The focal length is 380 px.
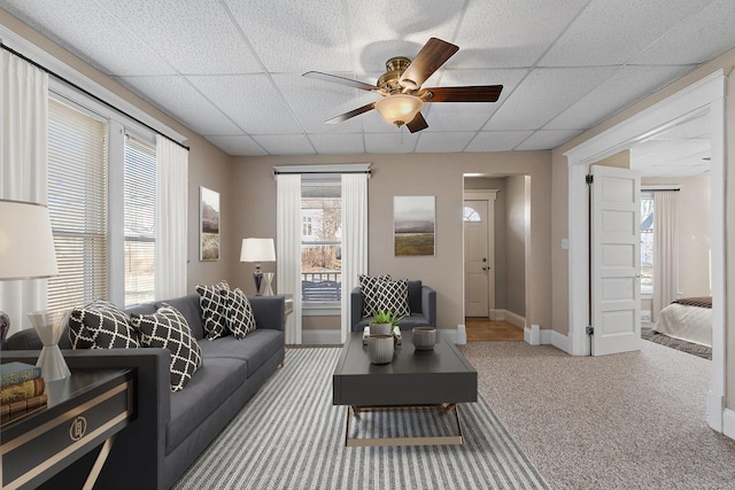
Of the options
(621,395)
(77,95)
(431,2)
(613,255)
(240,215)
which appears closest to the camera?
(431,2)

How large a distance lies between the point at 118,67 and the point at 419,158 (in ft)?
11.6

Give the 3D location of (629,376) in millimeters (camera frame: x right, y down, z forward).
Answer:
(2581, 1299, 3715)

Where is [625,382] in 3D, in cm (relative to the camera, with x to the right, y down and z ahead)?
(243, 130, 355)

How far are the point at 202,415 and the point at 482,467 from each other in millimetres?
1636

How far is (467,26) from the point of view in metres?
2.25

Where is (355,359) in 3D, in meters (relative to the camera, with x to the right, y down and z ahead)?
(-0.09, 0.82, 2.69)

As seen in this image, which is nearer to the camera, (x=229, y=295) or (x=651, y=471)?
(x=651, y=471)

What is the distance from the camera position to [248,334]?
140 inches

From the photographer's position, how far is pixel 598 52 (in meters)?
2.55

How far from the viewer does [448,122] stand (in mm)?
3887

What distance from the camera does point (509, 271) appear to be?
6.80m

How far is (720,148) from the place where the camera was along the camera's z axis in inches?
103

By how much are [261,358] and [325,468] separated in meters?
1.31

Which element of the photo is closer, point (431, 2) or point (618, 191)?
point (431, 2)

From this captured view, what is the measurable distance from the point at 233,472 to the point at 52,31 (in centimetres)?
283

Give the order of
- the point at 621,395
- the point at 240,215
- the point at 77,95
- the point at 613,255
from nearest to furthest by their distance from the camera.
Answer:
1. the point at 77,95
2. the point at 621,395
3. the point at 613,255
4. the point at 240,215

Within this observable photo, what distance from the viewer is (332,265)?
544 centimetres

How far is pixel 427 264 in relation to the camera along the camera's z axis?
17.1ft

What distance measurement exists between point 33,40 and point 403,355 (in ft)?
10.2

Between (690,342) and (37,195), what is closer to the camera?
(37,195)

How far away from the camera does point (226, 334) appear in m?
3.56

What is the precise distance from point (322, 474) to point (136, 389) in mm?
1080
